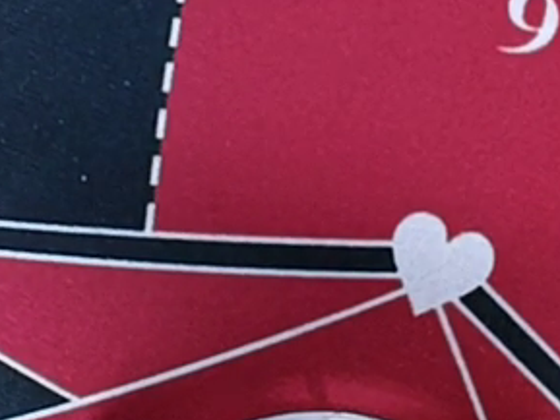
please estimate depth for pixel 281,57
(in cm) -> 10.3 cm
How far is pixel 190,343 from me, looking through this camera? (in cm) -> 10.2 cm
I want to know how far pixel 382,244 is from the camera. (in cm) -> 10.1 cm
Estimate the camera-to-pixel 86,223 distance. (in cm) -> 10.3 cm
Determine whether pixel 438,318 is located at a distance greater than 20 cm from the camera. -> no
